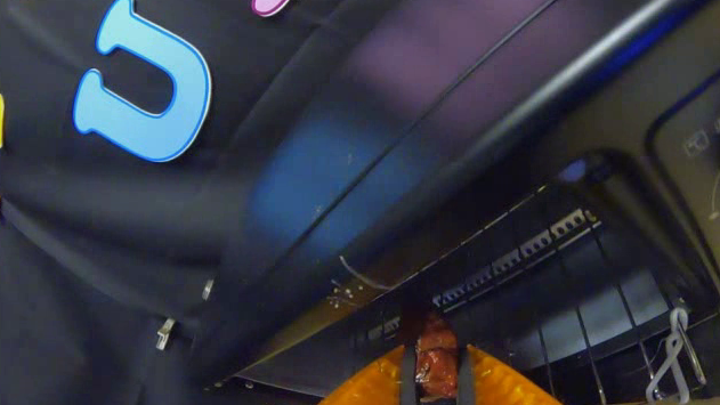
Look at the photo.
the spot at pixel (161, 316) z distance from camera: 854 millimeters
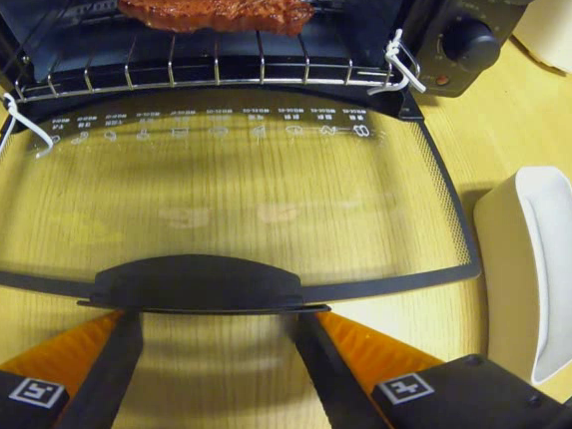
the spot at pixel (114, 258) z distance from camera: 153 millimeters
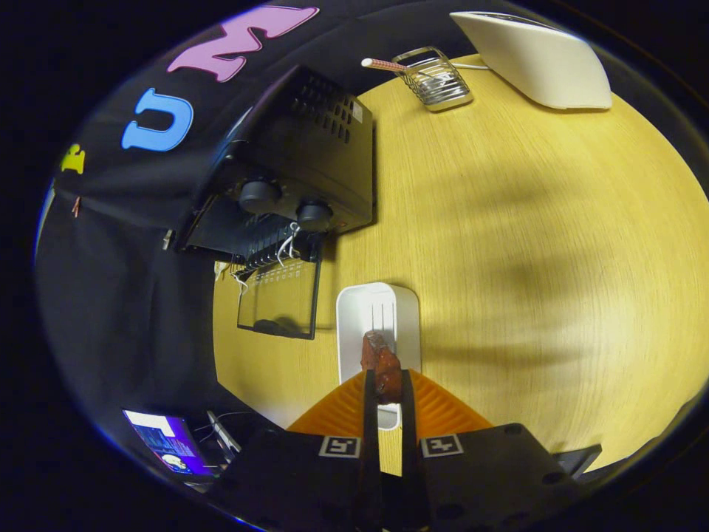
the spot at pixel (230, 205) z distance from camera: 448 millimeters
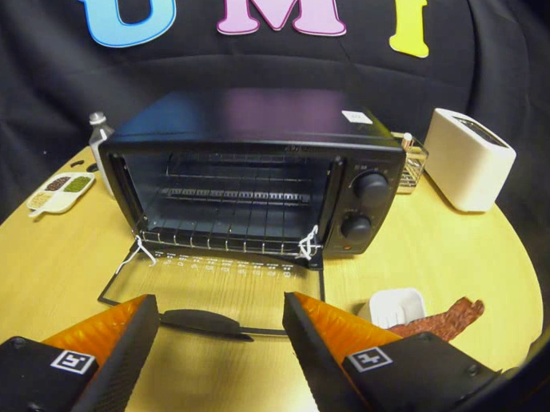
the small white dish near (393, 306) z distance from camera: 268 millimeters
